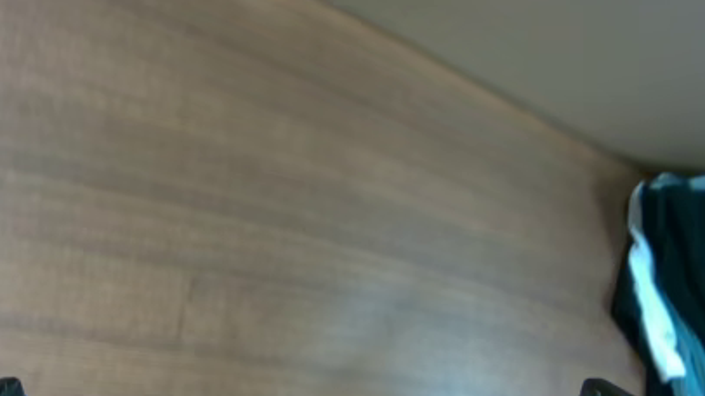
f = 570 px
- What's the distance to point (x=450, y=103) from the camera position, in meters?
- roughly 0.594 meters
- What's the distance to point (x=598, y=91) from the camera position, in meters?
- roughly 0.646 meters
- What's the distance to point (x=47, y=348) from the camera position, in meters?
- roughly 0.294 meters
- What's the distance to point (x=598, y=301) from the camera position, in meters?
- roughly 0.635 meters
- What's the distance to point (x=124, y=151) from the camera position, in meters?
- roughly 0.360 meters
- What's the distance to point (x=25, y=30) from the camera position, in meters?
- roughly 0.346 meters
